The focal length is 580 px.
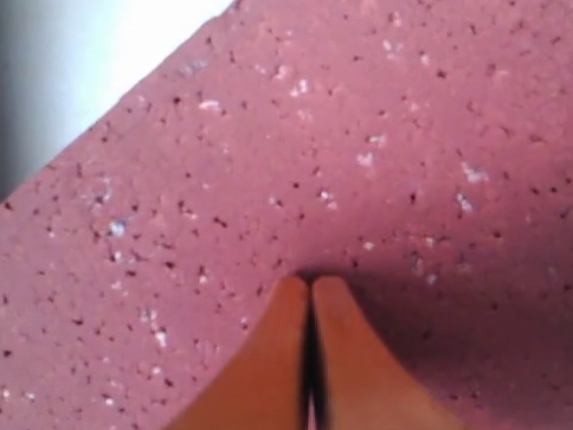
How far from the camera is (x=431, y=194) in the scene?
11.6cm

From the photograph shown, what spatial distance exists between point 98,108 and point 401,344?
0.363 ft

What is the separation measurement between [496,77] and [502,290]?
43mm

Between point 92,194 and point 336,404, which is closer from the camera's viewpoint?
point 336,404

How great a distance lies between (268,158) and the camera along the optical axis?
0.12m

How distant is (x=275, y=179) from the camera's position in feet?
0.40

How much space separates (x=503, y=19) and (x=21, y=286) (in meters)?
0.12

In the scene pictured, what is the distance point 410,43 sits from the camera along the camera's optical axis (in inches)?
4.32

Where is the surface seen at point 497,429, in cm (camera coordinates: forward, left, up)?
(12.8, -4.5, -4.5)

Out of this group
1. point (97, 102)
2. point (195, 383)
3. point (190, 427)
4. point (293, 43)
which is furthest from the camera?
point (97, 102)

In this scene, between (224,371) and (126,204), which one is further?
(126,204)

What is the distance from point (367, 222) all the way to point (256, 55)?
4.1 centimetres

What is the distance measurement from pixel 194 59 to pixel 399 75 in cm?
4.1

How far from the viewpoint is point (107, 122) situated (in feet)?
0.41

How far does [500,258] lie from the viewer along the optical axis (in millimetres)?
118

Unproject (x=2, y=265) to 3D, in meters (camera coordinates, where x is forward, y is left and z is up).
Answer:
(0.136, 0.064, -0.011)

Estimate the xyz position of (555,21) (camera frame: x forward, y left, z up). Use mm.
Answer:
(105, -50, 36)

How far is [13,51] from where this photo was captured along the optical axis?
17.3 cm

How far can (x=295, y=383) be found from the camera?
0.08 metres

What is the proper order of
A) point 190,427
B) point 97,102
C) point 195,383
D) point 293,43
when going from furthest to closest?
point 97,102, point 195,383, point 293,43, point 190,427

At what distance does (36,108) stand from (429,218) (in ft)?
0.41

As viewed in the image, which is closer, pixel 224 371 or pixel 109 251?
pixel 224 371

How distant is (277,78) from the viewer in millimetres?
115
